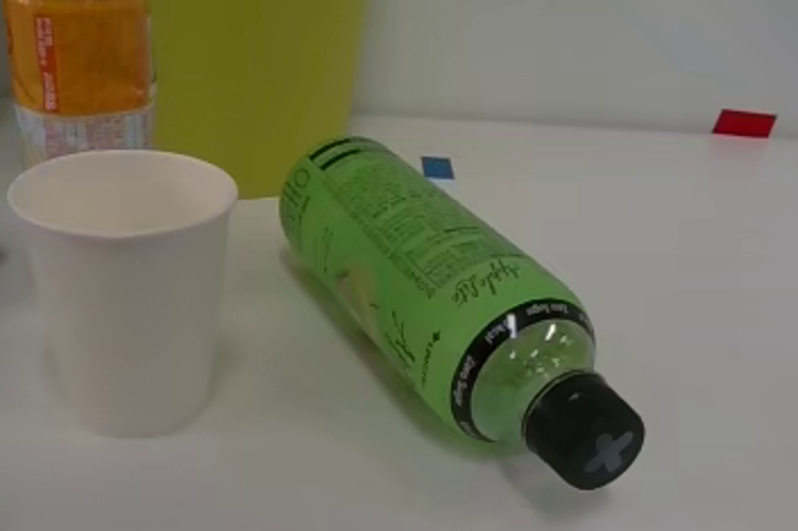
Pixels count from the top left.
- If the arm swaps the places of the white paper cup and the green bottle at <488, 341>, which way does the green bottle at <488, 341> travel in the image, right or left?
- left
- Nudge the white paper cup a little leftward in the picture: are the green bottle at <488, 341> and the white paper cup then further apart or closer together?
- further apart
